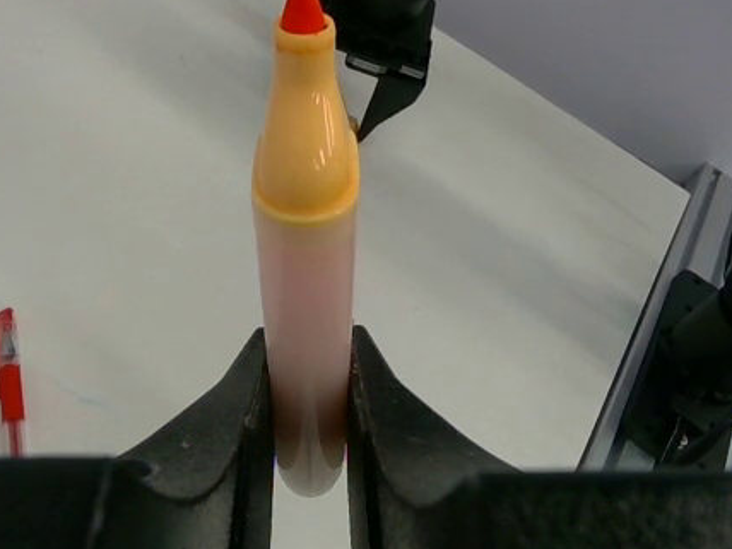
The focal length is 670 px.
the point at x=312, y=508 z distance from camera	36cm
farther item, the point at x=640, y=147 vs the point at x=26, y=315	The point at x=640, y=147
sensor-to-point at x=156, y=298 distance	40cm
